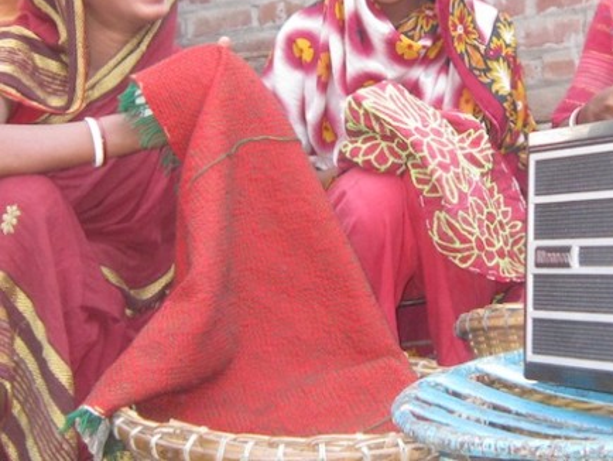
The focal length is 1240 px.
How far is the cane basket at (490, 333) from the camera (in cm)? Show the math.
Endpoints: (455, 330), (524, 330)
Real span ≈ 10.3 cm
Span in pixels = 524 − 455 = 69 px
Depth = focal length × real span ÷ span in pixels = 1240 × 10.3 ÷ 69 = 185.1 cm
